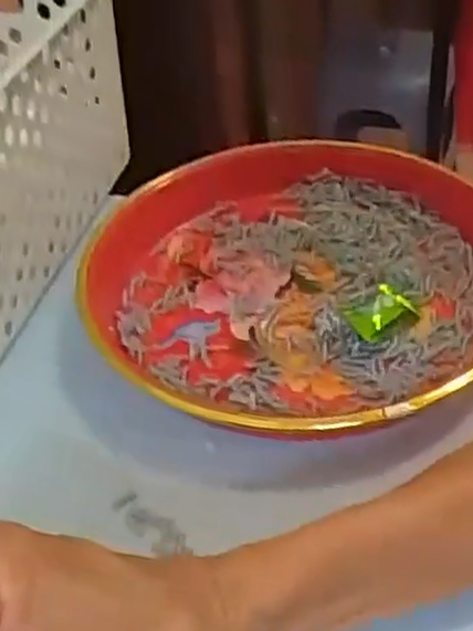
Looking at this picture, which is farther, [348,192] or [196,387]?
[348,192]

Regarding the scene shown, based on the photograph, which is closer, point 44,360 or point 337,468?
point 337,468

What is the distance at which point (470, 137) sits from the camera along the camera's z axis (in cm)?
228.8

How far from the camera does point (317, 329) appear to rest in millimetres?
401

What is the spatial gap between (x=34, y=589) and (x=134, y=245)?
0.27 meters

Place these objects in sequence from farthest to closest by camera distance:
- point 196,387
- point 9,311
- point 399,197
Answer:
1. point 399,197
2. point 9,311
3. point 196,387

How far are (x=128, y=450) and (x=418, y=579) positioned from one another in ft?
0.51

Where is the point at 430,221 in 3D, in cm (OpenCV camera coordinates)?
(11.2, -5.3, 46.5)

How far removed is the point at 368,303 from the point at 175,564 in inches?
7.43

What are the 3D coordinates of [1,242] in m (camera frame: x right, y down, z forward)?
(-0.109, -0.031, 0.415)

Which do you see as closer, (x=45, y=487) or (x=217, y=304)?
(x=45, y=487)

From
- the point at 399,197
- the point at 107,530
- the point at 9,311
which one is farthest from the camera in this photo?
the point at 399,197

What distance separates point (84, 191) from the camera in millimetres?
481

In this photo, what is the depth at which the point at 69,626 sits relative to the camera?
0.703 feet

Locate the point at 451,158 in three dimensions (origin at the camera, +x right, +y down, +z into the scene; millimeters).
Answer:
(617, -440, 2339)

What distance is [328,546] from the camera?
0.815 feet

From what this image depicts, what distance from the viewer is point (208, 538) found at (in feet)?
1.06

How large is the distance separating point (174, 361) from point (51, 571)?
0.605ft

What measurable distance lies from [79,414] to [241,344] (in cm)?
8.5

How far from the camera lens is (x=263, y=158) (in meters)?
0.50

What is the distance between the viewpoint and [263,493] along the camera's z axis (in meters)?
0.34

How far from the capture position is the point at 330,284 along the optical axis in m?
0.43

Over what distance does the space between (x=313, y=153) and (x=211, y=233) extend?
0.265 ft
